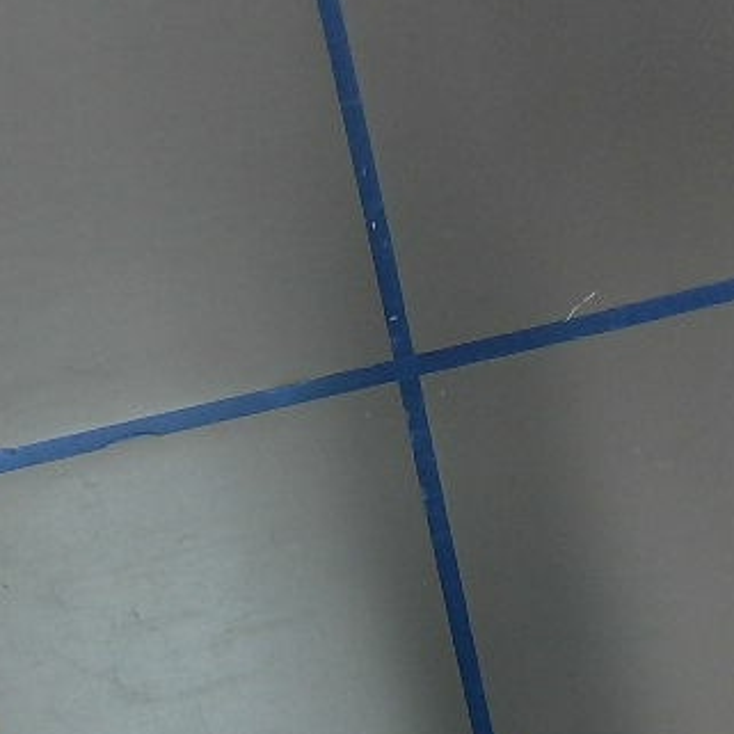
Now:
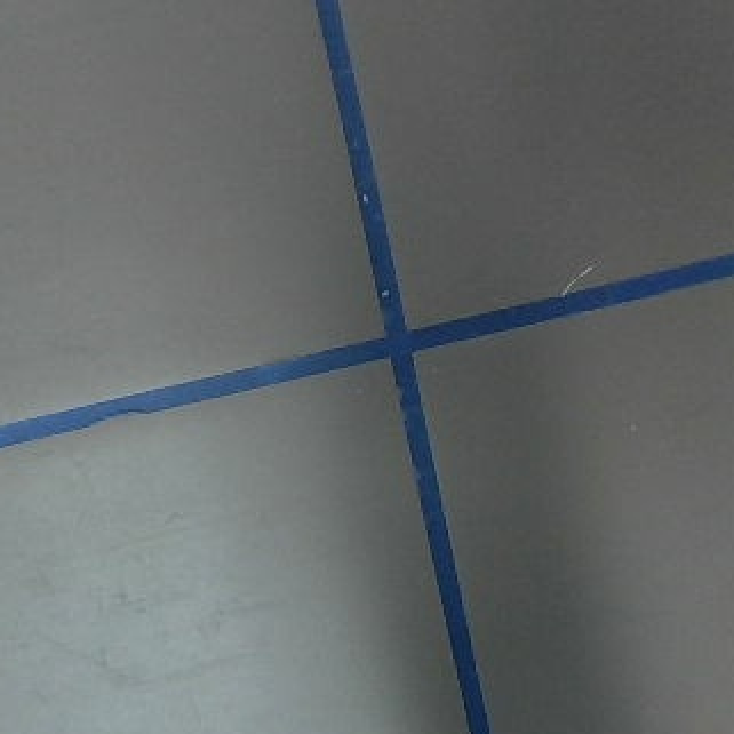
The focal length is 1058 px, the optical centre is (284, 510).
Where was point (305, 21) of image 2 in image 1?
[314, 52]
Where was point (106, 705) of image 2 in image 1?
[118, 722]
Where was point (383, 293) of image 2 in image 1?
[390, 318]
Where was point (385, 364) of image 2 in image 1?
[393, 387]
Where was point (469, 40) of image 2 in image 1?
[476, 70]
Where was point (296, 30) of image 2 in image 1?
[305, 61]
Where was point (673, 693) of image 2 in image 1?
[677, 711]
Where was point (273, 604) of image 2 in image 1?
[282, 623]
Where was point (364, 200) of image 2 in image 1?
[372, 226]
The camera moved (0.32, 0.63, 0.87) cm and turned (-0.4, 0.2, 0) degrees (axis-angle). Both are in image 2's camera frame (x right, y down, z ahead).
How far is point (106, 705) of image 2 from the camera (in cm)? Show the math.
Match in image 1: (118, 722)
Lens distortion: small
Corrected for the turn = (118, 722) rotated by (0.4, -0.2, 0) degrees = (114, 714)
Parallax in y = 714 − 705 = 9 px, too small to triangulate
Depth ≈ 50.9 cm
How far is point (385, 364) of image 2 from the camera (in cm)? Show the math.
Match in image 1: (393, 387)
Lens distortion: small
Corrected for the turn = (393, 387) rotated by (0.4, -0.2, 0) degrees = (389, 380)
Parallax in y = 380 − 364 = 16 px
Pixels from centre = 380 − 510 = -130 px
Depth = (focal length × move down − pixels from centre × move ahead) ÷ parallax = (1058 × 0.63 − (-130) × 0.87) ÷ 16 = (666.54 − (-113.1)) ÷ 16 = 779.64 ÷ 16 = 48.7 cm
